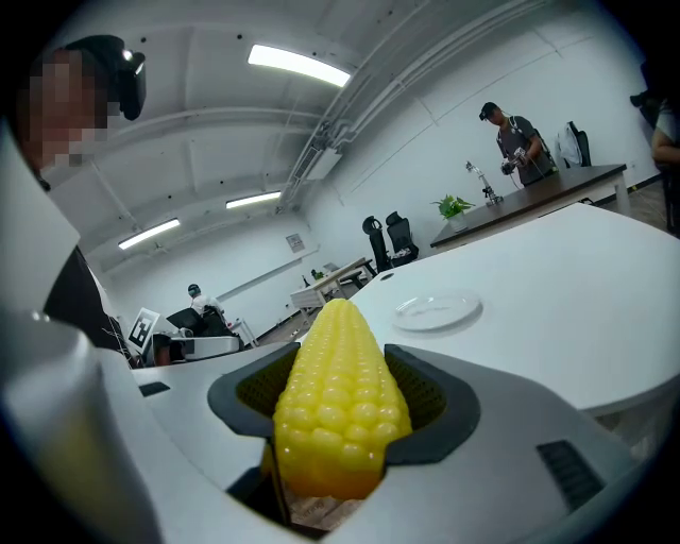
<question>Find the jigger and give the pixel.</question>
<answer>I can't tell, because I don't see any jigger.</answer>
<question>how far away is the surface at (393,341) from the camera in this shot</question>
<answer>0.9 feet</answer>
<question>In this photo, does the surface at (426,137) lie less than 2.7 feet from the point the shot was taken from? Return a boolean.</question>
<answer>false</answer>
<question>Which one is less deep in the scene, the surface at (414,205) or the plate?</question>
<answer>the plate</answer>
